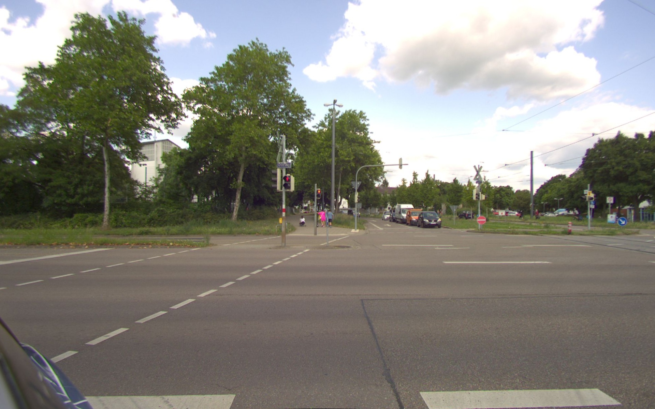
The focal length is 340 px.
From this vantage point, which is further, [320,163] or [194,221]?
[320,163]

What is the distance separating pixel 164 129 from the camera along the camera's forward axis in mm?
26152

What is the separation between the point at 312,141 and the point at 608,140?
4653 centimetres

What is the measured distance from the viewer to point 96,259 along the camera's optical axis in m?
9.92

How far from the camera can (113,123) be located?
64.2 feet

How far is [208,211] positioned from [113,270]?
2315cm

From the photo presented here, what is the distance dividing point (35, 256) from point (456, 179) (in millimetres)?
60146

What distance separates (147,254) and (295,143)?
679 inches

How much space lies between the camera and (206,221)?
29.5m

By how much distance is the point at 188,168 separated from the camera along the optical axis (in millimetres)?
32825

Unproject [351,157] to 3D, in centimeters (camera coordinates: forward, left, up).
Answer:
(3731, -323, 486)

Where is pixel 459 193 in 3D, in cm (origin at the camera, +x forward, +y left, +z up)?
(6033, -2428, 180)

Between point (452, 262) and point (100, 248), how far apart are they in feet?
40.9

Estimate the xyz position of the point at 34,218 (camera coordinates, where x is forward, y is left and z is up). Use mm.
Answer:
(25783, 21767, -1153)

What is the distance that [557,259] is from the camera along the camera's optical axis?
9.83 meters

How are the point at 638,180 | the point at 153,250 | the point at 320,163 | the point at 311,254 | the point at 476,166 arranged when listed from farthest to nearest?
the point at 638,180, the point at 320,163, the point at 476,166, the point at 153,250, the point at 311,254

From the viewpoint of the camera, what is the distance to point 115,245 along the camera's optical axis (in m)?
13.0

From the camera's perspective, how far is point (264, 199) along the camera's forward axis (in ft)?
127

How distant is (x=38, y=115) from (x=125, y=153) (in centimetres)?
639

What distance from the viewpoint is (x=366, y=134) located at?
39.6 meters

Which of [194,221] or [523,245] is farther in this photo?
[194,221]

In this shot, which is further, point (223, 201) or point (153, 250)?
point (223, 201)

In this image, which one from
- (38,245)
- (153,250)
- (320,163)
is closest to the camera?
(153,250)
